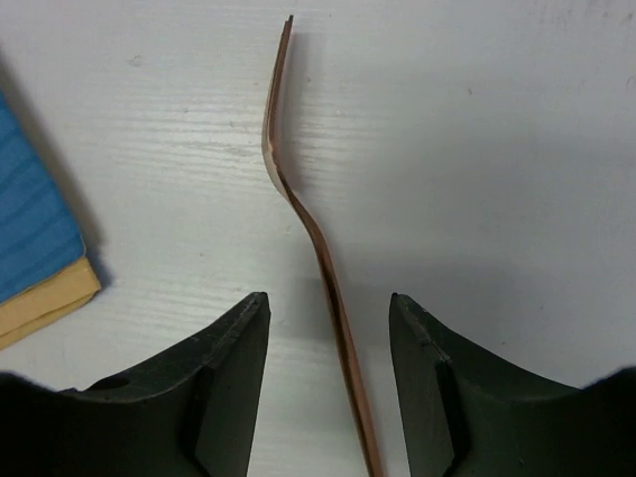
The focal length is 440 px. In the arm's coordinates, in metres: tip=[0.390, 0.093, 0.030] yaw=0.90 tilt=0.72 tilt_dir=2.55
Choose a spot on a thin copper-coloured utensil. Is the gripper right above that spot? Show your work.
Thin copper-coloured utensil: at (322, 251)
Going straight down, the gripper lands at: (332, 285)
Error right in the picture ≈ -0.004 m
Error up in the picture ≈ 0.013 m
Picture right, in the arm's axes = (cos(yaw), sin(yaw)) = (cos(0.90), sin(0.90)) = (0.622, 0.783)
Picture up, in the arm's axes = (-sin(yaw), cos(yaw)) = (-0.783, 0.622)
Move = error right × picture right + error up × picture up = -0.004 × (0.622, 0.783) + 0.013 × (-0.783, 0.622) = (-0.013, 0.005) m
Goal = tip + move = (0.390, 0.093) + (-0.013, 0.005) = (0.377, 0.098) m
Length of the move = √((-0.013)² + 0.005²) = 0.014 m
Lined up (within 0.02 m)? 0.014 < 0.02, so yes
